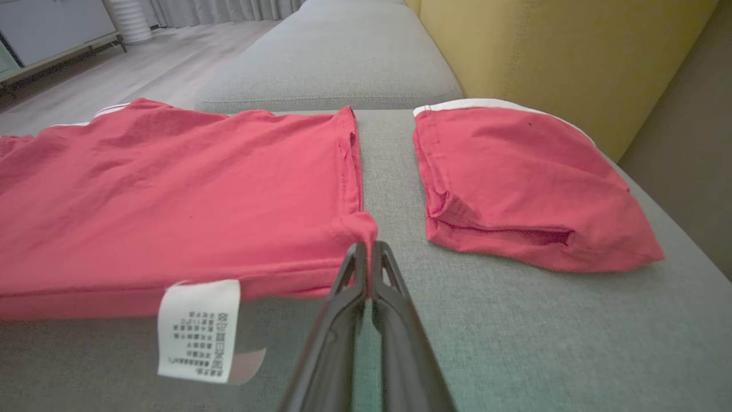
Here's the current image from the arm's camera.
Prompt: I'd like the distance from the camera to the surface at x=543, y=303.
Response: 6.7 in

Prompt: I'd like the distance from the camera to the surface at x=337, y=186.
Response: 9.1 in

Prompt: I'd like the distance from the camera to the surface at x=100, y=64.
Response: 80.7 in

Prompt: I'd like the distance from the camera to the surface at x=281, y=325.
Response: 6.4 in

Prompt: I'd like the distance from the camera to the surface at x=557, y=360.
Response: 5.9 in

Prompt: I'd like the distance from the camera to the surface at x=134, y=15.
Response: 92.4 in

